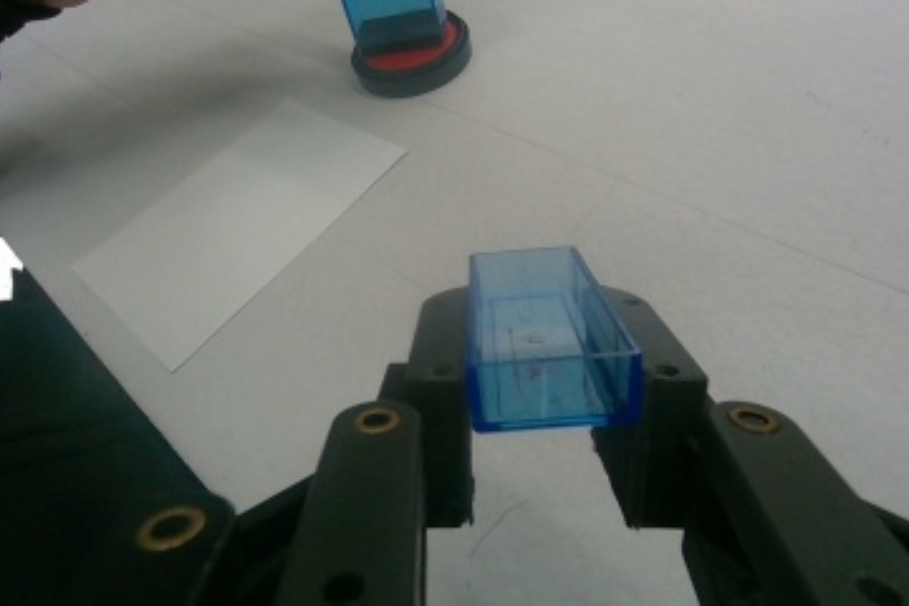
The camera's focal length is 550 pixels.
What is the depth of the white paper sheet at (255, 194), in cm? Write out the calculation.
Real span ~ 14.4 cm
Endpoints: (123, 319), (333, 122)
Span in pixels = sqrt((333 - 123)**2 + (319 - 122)**2) = 288 px
Depth = focal length * real span / span in pixels = 550 * 14.4 / 288 = 27.5 cm
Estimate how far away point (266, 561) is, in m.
0.062
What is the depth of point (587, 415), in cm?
7.8
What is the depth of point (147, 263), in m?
0.267
